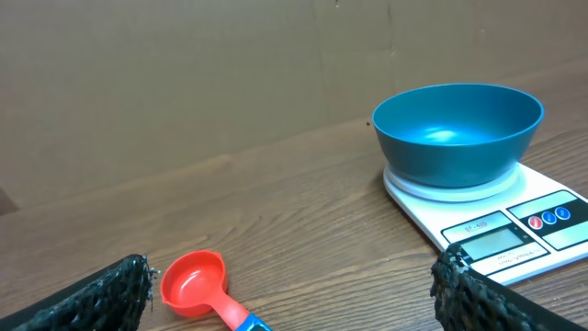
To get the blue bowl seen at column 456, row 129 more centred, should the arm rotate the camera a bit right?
yes
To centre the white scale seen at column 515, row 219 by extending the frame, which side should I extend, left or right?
right
